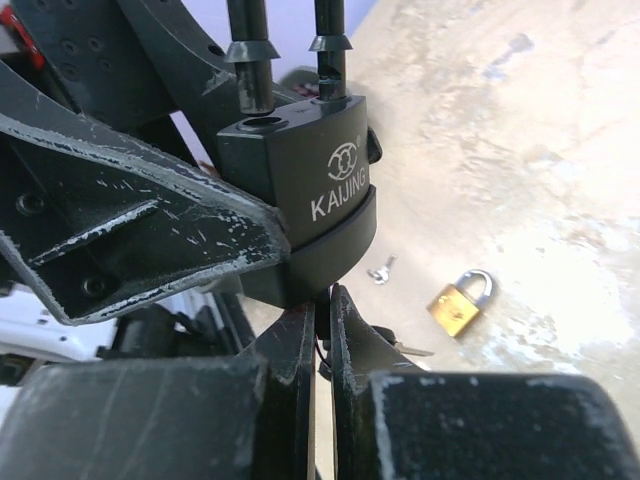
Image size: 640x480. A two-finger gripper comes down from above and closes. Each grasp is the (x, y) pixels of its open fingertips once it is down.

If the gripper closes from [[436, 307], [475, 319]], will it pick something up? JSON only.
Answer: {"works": false, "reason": "too_narrow"}

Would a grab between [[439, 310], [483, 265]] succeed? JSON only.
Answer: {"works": false, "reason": "finger_hits_object"}

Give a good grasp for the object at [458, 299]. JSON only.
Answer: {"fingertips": [[434, 334], [477, 287]]}

